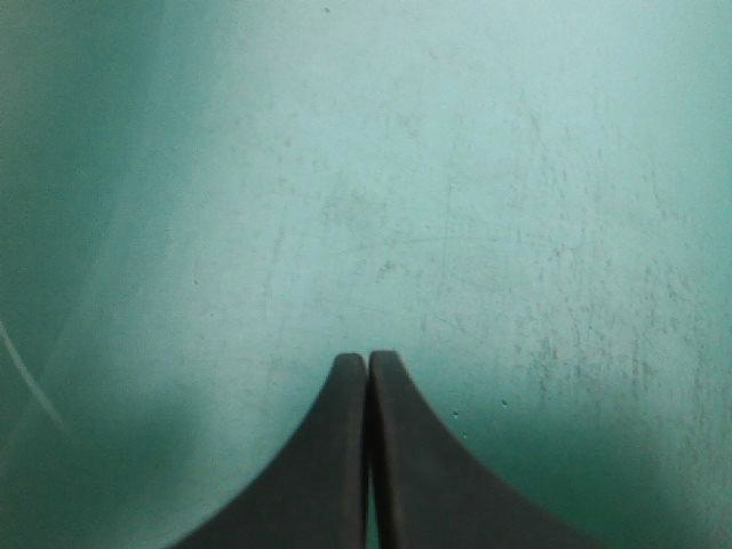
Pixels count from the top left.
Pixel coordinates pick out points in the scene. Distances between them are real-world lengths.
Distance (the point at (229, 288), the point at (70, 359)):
68 mm.
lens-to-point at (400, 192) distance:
308 mm.
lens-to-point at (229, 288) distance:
256 mm.
